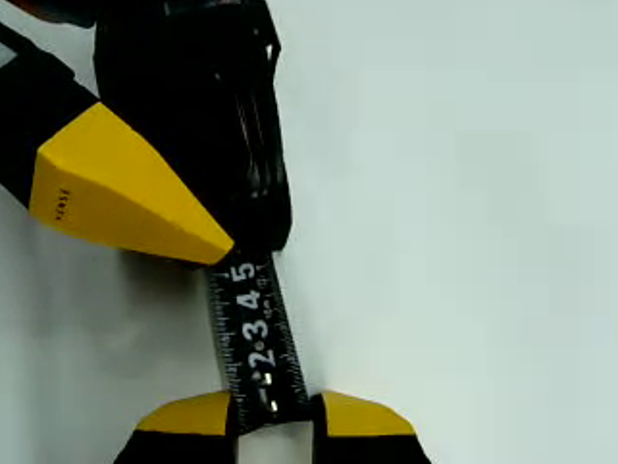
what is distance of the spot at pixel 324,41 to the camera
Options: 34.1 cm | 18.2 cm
18.2 cm
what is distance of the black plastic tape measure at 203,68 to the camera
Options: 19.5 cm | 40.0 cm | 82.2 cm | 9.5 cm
9.5 cm
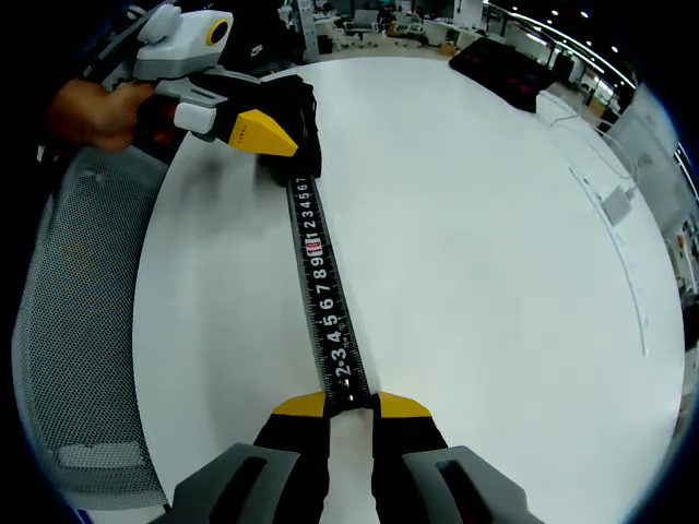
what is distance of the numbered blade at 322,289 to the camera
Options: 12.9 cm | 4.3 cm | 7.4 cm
12.9 cm
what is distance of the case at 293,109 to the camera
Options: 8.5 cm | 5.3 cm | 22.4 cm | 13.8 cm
13.8 cm
